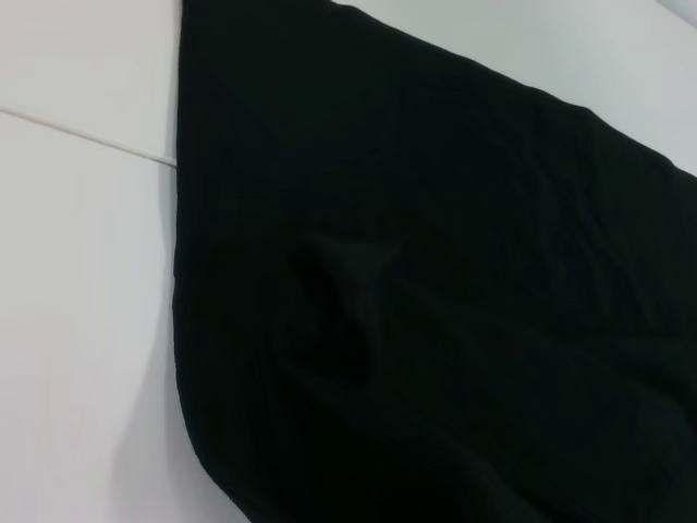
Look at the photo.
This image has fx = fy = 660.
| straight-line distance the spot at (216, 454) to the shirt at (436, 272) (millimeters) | 158 |
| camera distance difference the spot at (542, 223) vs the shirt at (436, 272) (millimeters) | 79 |
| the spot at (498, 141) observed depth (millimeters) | 445 |
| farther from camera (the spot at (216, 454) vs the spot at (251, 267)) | spot at (251, 267) |
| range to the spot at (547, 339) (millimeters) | 350 |
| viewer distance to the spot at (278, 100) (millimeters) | 345 |
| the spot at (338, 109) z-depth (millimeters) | 369 |
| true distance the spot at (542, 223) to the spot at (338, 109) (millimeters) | 150 |
